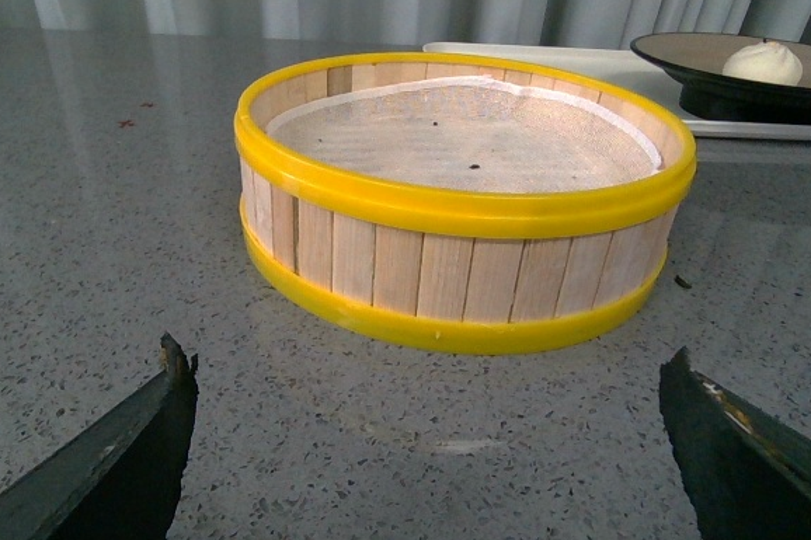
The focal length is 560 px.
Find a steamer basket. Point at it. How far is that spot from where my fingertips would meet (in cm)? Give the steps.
Where the fingertips would meet: at (420, 381), depth ≈ 10.2 cm
Steamer basket: at (404, 262), depth ≈ 20.3 cm
Forward = object depth - fingertip depth = 20.3 - 10.2 = 10.1 cm
Right of the fingertips ≈ 0.3 cm
Down from the fingertips ≈ -2.2 cm
Straight-line distance = √(forward² + right² + down²) = √(10.1² + 0.3² + (-2.2)²) = 10.3 cm
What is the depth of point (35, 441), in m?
0.17
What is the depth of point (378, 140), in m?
0.34
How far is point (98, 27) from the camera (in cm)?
71.7
